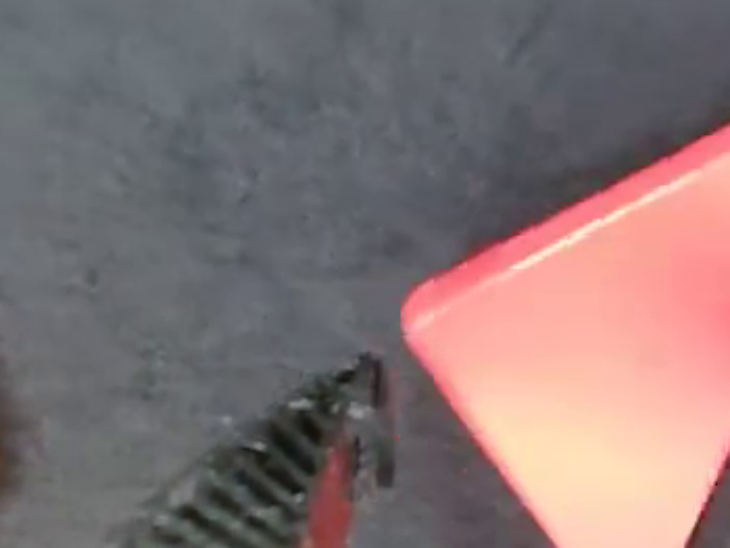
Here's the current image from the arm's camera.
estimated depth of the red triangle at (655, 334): 12.0cm.
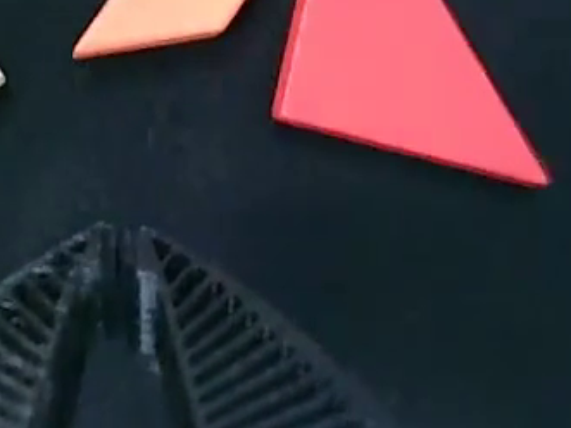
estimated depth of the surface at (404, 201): 19.2cm.
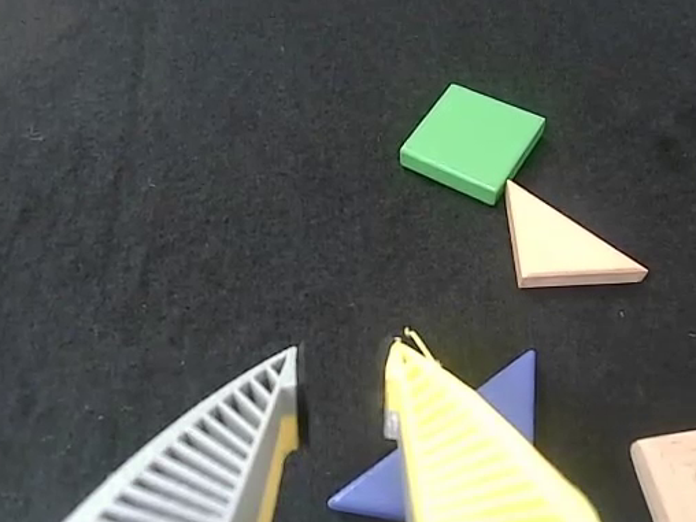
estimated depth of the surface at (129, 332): 18.8cm.
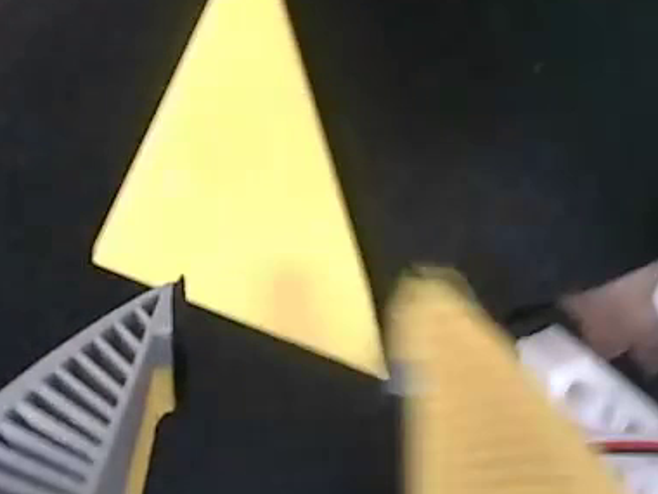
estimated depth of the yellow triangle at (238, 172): 15.3cm.
